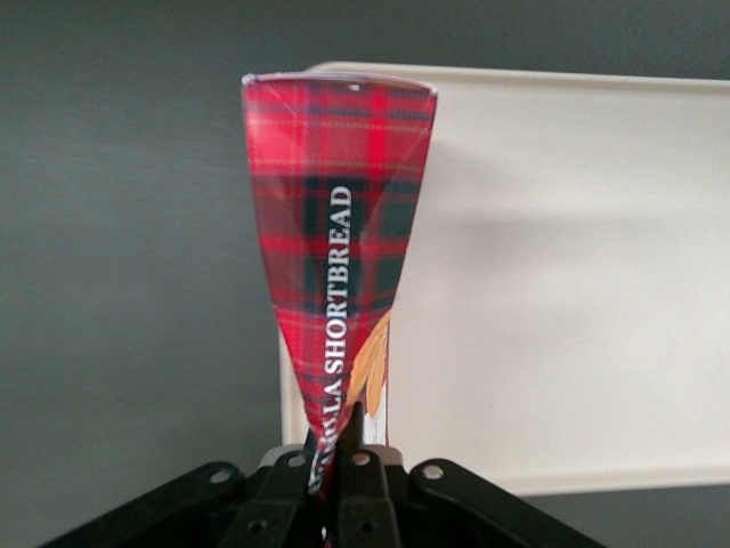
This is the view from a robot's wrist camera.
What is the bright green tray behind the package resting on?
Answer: The tray is cream, not green; it rests on a dark grey surface.
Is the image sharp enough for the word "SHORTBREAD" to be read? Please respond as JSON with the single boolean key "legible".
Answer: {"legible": true}
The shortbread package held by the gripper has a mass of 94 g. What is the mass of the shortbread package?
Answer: 94 g
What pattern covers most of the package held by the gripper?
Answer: The package is covered mostly in a red and dark green tartan pattern.
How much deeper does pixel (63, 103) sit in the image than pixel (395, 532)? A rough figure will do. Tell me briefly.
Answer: Just about 145 millimetres.
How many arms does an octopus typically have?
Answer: An octopus typically has eight arms.
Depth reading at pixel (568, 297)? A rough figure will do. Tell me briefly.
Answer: Close to 279 millimetres.
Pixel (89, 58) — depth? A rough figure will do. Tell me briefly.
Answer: I'd say 224 millimetres.
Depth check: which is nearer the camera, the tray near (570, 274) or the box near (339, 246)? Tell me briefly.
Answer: Going with the box.
